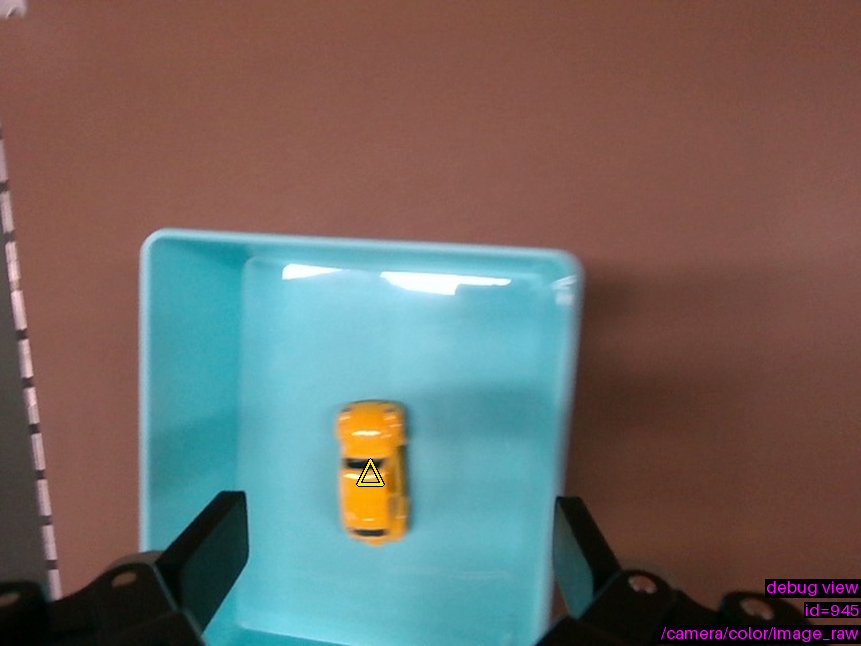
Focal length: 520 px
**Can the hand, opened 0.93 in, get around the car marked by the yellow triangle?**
no

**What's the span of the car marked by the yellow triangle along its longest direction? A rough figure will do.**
4 in

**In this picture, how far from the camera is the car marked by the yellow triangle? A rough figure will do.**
14 in

